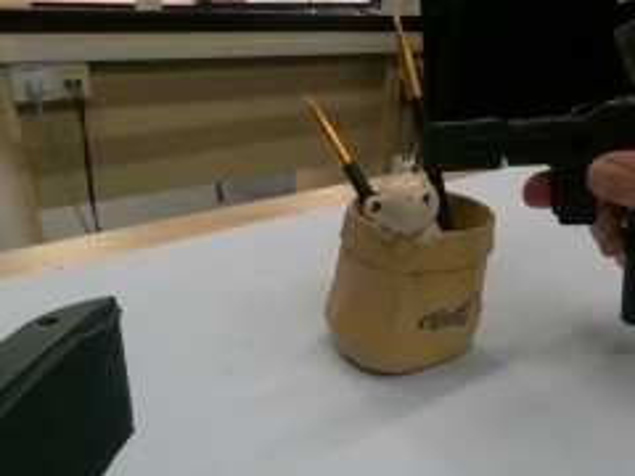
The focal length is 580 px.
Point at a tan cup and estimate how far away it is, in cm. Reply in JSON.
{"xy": [406, 292], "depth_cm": 27.4}
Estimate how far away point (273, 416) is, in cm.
26.9
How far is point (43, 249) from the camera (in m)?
0.461
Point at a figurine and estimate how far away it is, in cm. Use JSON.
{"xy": [400, 210], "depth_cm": 24.9}
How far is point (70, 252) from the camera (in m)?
0.456
